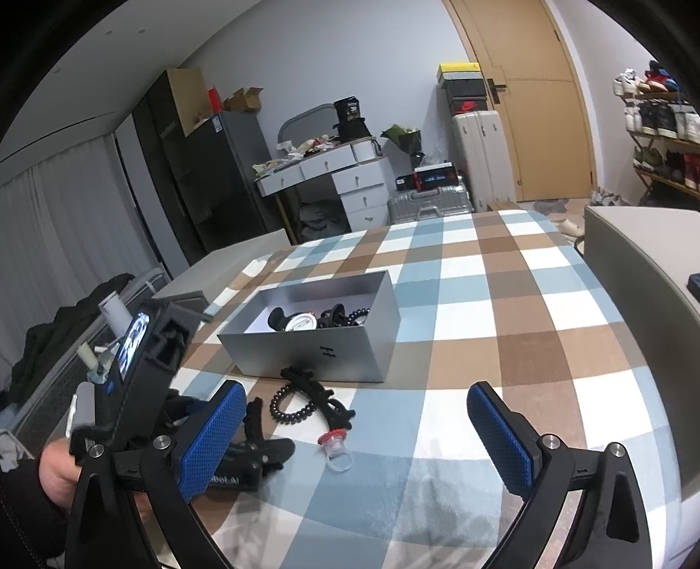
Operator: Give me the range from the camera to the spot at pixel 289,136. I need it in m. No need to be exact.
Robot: In camera coordinates, the spot at pixel 289,136 has a depth of 2.1 m.
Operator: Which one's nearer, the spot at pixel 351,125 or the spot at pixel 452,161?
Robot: When the spot at pixel 351,125 and the spot at pixel 452,161 are compared by distance to the camera, the closer is the spot at pixel 351,125.
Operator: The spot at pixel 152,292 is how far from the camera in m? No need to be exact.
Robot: The depth of the spot at pixel 152,292 is 1.5 m.
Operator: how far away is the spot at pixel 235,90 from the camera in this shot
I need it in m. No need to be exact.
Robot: The spot at pixel 235,90 appears at a camera distance of 2.0 m.
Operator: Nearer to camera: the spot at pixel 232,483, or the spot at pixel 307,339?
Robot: When the spot at pixel 232,483 and the spot at pixel 307,339 are compared by distance to the camera, the closer is the spot at pixel 232,483.
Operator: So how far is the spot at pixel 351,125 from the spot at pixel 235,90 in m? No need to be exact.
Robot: The straight-line distance between the spot at pixel 351,125 and the spot at pixel 235,90 is 1.4 m.
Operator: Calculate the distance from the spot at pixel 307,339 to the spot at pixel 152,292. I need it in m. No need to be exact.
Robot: The direct distance between the spot at pixel 307,339 and the spot at pixel 152,292 works out to 1.8 m.
